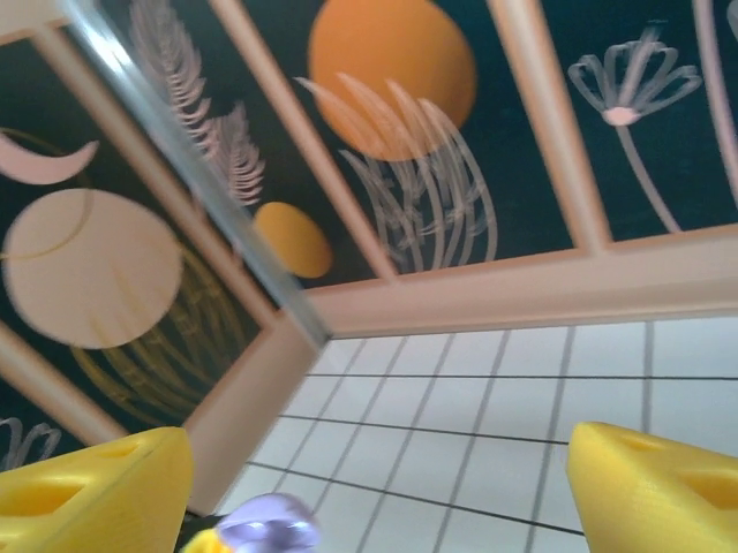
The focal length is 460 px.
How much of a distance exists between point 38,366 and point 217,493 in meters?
0.347

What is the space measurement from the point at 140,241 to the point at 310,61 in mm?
415

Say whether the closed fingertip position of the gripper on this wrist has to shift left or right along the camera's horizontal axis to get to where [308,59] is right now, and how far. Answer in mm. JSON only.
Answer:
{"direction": "left", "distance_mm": 85}

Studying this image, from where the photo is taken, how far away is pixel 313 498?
659 mm

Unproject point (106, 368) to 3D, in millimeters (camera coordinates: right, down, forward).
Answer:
(-410, 136, 707)

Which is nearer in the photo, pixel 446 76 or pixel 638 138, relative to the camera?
pixel 638 138

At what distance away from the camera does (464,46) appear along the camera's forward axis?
1.717ft

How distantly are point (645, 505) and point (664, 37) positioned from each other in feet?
1.705

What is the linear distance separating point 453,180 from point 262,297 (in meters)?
0.490

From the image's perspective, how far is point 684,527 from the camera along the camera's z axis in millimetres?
60

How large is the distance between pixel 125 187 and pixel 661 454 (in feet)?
2.775

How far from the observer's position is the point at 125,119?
0.773 meters

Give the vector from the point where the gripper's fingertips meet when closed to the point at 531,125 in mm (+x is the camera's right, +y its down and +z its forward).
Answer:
(194, -223, 454)

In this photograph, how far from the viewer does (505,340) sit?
717mm

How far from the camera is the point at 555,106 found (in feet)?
1.710

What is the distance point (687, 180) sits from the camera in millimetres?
509

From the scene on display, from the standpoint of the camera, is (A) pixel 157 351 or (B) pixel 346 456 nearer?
(B) pixel 346 456

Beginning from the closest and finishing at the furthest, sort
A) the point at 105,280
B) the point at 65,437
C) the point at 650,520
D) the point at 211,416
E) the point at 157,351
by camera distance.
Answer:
1. the point at 650,520
2. the point at 65,437
3. the point at 105,280
4. the point at 157,351
5. the point at 211,416

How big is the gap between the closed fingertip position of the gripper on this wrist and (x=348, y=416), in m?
0.696

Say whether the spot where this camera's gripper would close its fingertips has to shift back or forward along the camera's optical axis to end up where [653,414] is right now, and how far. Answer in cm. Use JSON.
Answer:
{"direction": "forward", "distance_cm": 41.4}

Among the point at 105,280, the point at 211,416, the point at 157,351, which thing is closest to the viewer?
the point at 105,280

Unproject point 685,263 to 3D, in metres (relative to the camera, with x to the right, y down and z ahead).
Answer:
(0.401, -0.023, 0.570)

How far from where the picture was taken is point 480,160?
1.991ft

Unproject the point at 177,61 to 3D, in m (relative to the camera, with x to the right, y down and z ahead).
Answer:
(-0.308, -0.354, 0.727)

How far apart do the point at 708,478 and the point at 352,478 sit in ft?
2.100

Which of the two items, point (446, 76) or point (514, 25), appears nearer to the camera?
point (514, 25)

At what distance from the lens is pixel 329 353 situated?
3.115 feet
